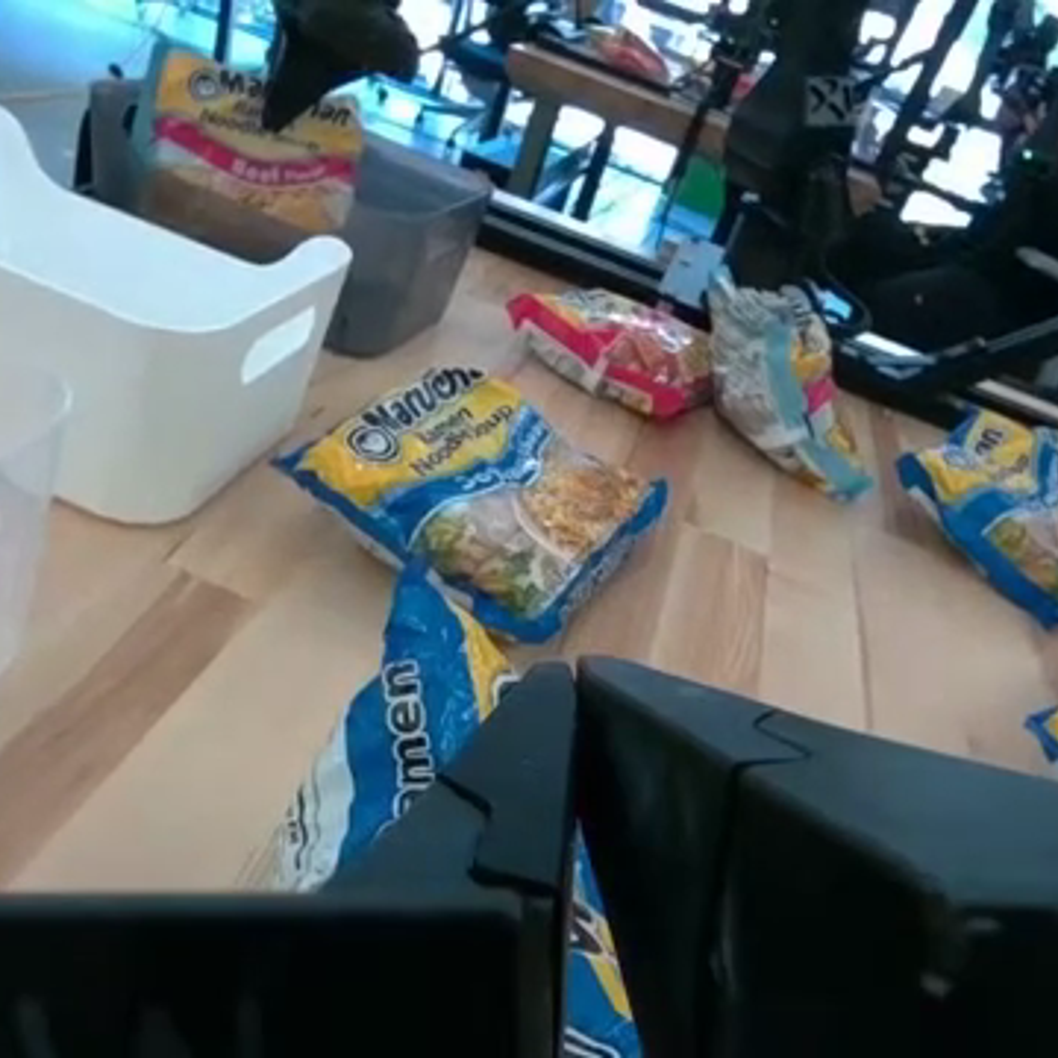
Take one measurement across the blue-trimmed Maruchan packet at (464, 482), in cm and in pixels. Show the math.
Real size ≈ 11.6 cm
Edges: (359, 413), (607, 576)
Size in pixels = √((607 - 359)² + (576 - 413)²) = 297 px
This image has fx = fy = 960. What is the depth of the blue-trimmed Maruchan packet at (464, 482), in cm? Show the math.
Depth = focal length · real size / size in pixels = 960 · 11.6 / 297 = 37.5 cm
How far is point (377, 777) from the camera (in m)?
0.169
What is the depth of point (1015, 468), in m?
0.548
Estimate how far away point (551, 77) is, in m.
1.980
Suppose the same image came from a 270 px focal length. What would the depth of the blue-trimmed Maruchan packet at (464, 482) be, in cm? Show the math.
Depth = focal length · real size / size in pixels = 270 · 11.6 / 297 = 10.5 cm
